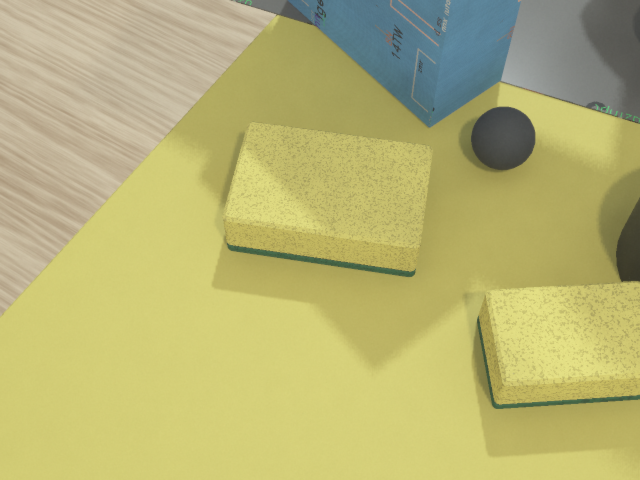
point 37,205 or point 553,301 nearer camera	Point 553,301
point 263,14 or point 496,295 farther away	Point 263,14
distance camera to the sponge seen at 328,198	0.517 meters
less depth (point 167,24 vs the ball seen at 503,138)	The ball seen at 503,138
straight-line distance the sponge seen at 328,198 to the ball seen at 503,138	0.115 meters
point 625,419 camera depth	0.484 meters
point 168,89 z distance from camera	1.488 meters
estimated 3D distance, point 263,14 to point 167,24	0.169 meters
